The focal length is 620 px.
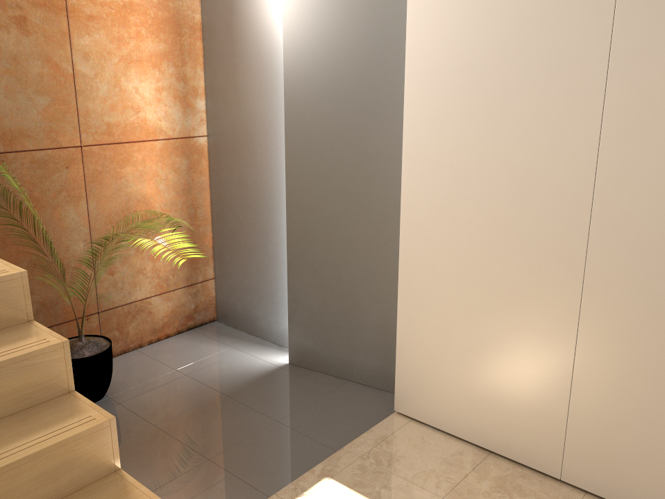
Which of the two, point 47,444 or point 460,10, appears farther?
point 460,10

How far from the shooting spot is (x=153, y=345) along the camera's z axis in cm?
372

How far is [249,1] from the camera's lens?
130 inches

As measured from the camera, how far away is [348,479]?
7.99 feet

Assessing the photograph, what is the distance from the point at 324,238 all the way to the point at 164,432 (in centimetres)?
120

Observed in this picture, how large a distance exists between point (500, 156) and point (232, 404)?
176 cm

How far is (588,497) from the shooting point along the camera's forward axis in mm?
2334

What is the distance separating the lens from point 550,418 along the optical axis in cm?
239

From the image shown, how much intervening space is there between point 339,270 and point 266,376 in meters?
0.72

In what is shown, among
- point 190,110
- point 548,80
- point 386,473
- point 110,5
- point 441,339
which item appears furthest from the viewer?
point 190,110

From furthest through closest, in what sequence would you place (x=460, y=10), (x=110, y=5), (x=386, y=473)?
(x=110, y=5), (x=386, y=473), (x=460, y=10)

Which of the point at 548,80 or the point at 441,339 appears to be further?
the point at 441,339

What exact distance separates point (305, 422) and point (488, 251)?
1.19 meters

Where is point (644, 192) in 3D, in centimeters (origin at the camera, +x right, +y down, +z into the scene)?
(102, -18, 200)

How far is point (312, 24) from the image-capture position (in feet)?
9.57

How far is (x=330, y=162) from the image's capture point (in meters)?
3.04

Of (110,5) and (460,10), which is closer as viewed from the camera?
(460,10)

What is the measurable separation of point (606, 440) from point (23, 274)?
2.14 metres

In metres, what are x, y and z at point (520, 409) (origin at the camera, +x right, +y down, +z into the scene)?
(0.75, 0.64, 2.47)

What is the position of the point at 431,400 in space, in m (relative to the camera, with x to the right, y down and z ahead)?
(0.44, 0.68, 2.76)

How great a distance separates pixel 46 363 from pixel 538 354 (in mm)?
1745

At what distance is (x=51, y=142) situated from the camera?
10.1 feet

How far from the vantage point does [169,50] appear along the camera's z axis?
137 inches
